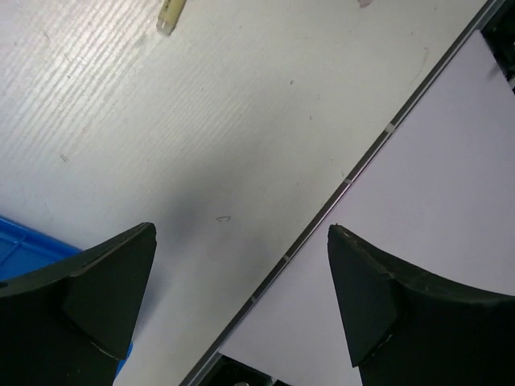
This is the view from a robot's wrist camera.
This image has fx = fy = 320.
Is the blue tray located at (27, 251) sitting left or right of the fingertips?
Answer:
left
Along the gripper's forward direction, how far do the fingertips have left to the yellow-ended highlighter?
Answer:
155 mm
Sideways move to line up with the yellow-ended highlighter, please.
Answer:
55 mm to the left
